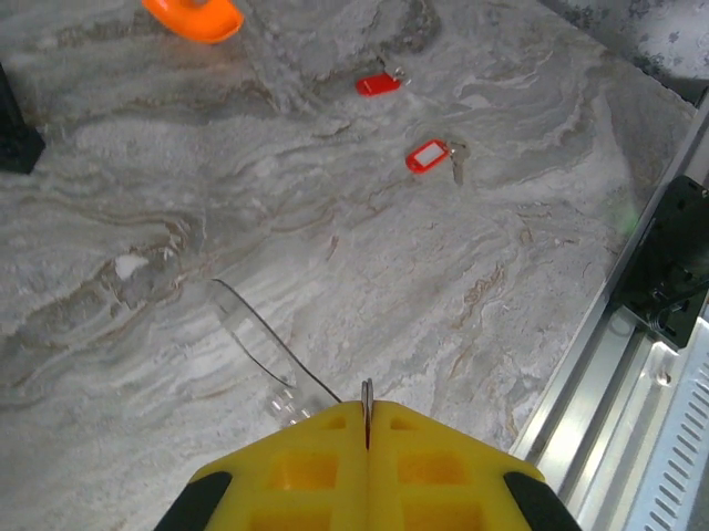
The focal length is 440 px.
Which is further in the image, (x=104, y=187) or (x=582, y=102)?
(x=582, y=102)

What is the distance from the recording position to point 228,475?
0.208 ft

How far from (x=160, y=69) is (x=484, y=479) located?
1.430ft

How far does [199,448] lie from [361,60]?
384mm

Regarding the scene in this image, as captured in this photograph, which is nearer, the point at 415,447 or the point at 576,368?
the point at 415,447

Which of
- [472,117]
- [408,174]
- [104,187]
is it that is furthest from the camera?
[472,117]

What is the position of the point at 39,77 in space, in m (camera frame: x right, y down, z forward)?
(-0.268, -0.158, 0.360)

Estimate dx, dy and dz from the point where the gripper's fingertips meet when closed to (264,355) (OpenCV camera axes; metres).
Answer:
(-0.067, 0.027, 0.207)

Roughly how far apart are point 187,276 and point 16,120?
0.584 feet

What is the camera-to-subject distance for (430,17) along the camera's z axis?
1.636 feet

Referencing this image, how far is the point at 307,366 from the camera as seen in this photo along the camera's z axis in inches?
11.90

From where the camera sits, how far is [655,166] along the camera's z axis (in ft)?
1.52

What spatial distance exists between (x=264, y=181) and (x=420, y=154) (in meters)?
0.15

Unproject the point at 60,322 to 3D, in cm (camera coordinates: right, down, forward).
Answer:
(-19.7, 3.7, 28.3)

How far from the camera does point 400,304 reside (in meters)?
0.34

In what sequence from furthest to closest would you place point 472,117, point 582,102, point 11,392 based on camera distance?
1. point 582,102
2. point 472,117
3. point 11,392

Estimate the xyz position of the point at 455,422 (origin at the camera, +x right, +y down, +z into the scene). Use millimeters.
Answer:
(68, 110, 306)

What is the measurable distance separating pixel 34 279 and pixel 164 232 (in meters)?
0.09

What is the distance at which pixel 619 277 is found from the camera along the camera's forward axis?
1.282 feet

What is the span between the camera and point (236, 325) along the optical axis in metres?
0.30

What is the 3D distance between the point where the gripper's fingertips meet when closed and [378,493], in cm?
3.4

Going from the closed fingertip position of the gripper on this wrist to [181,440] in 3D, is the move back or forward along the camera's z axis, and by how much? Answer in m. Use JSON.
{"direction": "forward", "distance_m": 0.175}

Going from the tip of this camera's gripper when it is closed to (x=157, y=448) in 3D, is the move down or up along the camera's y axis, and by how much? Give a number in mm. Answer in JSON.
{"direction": "down", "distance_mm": 77}

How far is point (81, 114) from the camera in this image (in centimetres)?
35.3

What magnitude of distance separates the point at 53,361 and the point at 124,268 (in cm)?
7.3

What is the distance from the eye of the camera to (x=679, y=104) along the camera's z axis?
52.4 centimetres

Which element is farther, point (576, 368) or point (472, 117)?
point (472, 117)
